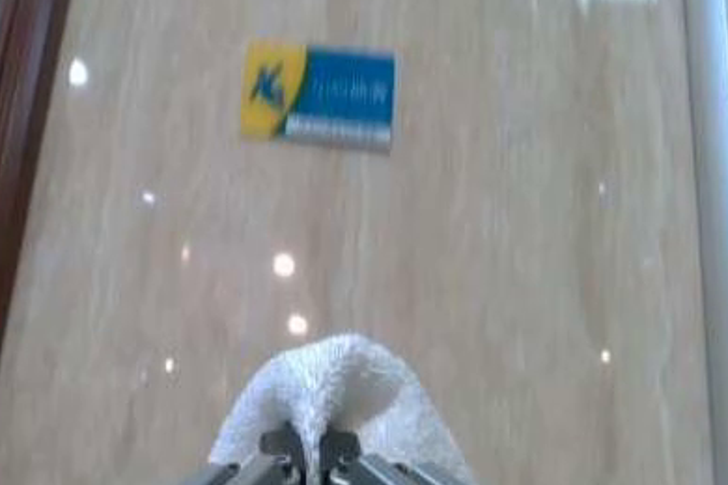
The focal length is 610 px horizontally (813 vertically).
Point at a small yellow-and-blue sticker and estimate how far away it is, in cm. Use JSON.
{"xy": [310, 94], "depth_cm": 46.9}
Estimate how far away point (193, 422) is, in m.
0.423
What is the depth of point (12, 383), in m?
0.437
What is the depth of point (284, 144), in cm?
46.5
